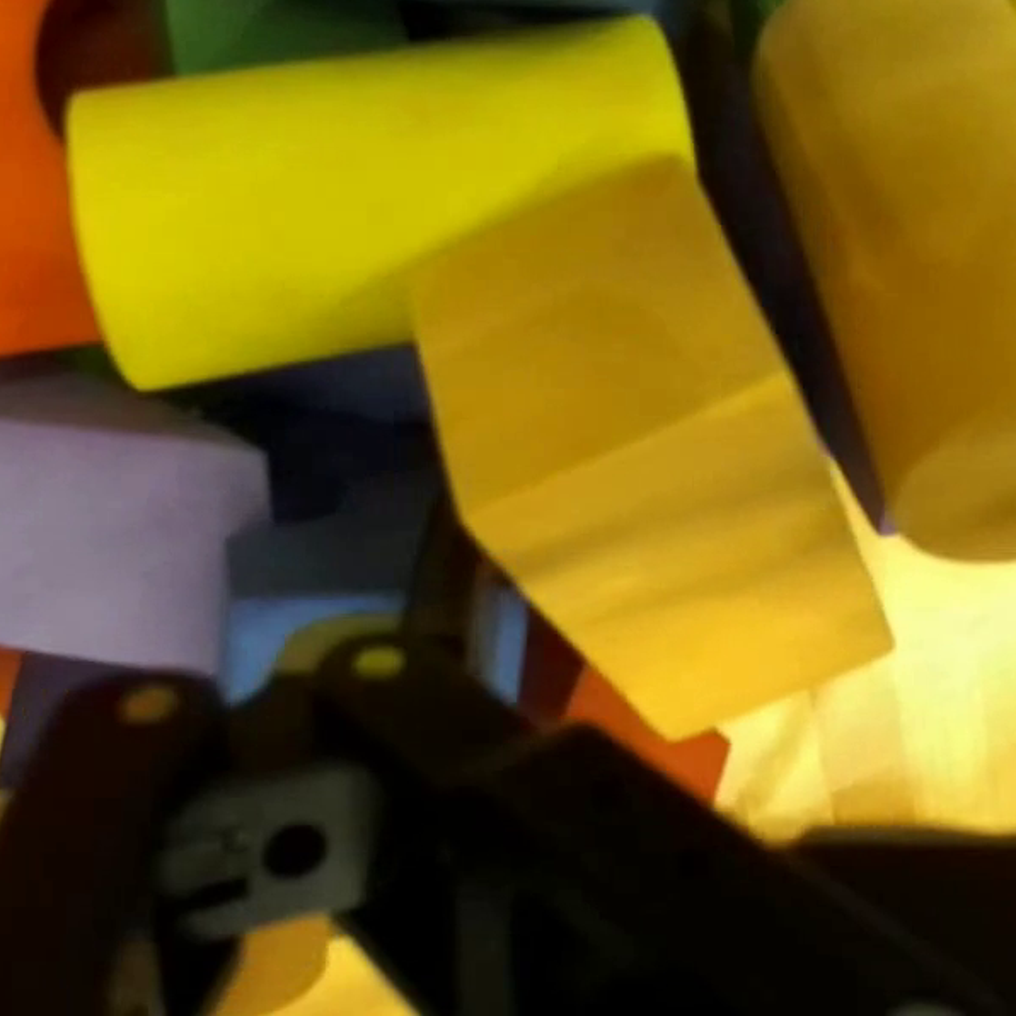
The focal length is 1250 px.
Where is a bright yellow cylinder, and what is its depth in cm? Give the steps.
Position in the image: (288, 217)
Edge pixels: (79, 247), (683, 149)
Size in pixels = √((683 - 79)² + (247 - 149)²) = 612 px
Actual size ≈ 7.2 cm
Depth = focal length × actual size / size in pixels = 1250 × 7.2 / 612 = 14.7 cm
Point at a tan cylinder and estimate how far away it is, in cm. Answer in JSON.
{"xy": [987, 249], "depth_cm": 13.5}
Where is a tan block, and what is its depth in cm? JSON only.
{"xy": [646, 454], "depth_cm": 13.2}
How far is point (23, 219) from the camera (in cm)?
17.1
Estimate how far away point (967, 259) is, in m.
0.136
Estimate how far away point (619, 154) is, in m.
0.152
